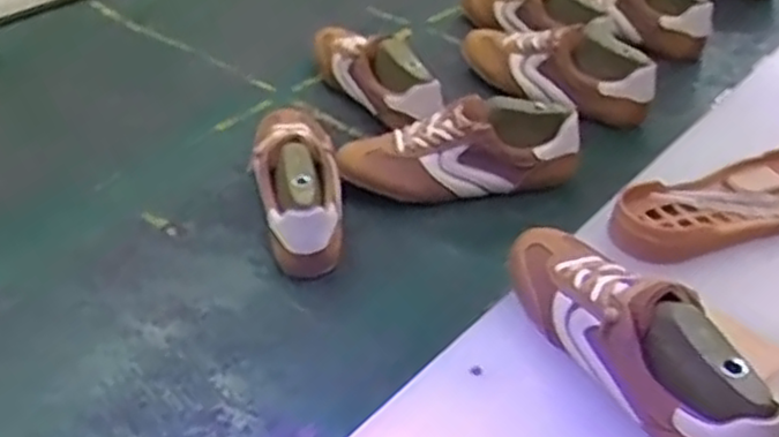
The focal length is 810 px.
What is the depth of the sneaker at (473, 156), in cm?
87.4
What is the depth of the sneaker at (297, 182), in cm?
82.2
